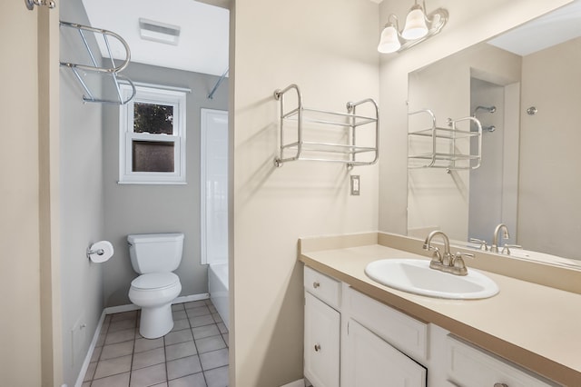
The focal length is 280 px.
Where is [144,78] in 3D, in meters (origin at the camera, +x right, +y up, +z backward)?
(-1.47, 1.16, -2.82)

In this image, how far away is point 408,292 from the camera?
991mm

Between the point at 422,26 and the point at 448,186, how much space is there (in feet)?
2.75

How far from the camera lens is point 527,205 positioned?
1193 millimetres

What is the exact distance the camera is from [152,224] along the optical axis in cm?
285

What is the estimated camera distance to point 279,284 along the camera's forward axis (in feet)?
5.21

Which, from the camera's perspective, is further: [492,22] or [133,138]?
[133,138]

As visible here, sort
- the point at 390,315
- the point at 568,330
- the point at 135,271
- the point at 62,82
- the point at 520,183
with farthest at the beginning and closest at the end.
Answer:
1. the point at 135,271
2. the point at 62,82
3. the point at 520,183
4. the point at 390,315
5. the point at 568,330

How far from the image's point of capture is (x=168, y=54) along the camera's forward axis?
8.56 ft

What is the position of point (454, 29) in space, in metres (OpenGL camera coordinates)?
(0.85, 0.85, -1.45)

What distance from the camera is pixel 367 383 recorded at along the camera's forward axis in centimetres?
114

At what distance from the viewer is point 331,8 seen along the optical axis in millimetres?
1712

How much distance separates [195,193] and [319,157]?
1.80 meters

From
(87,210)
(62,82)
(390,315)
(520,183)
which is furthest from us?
(87,210)

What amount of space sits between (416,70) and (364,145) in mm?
520

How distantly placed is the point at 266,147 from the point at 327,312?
36.0 inches

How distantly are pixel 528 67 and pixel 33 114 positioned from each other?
1.98 metres

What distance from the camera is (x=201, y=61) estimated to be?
275 centimetres

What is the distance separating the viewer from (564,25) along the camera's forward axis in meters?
1.07

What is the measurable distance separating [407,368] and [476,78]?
1.35 metres

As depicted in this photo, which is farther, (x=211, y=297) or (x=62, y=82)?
(x=211, y=297)

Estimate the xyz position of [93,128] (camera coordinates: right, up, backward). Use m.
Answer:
(-1.58, 0.52, -2.25)

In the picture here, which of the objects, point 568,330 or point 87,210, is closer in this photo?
point 568,330
